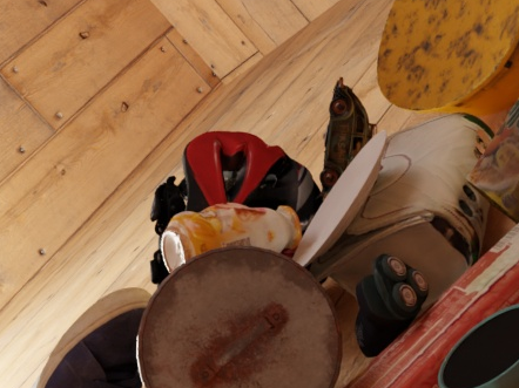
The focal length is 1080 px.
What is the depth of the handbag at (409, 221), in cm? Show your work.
Edge pixels: (465, 115), (351, 297)
Physical span ≈ 18.2 cm
Span in pixels = sqrt((465 - 351)^2 + (297 - 115)^2) = 215 px
Depth = focal length * physical span / span in pixels = 1080 * 18.2 / 215 = 91.4 cm
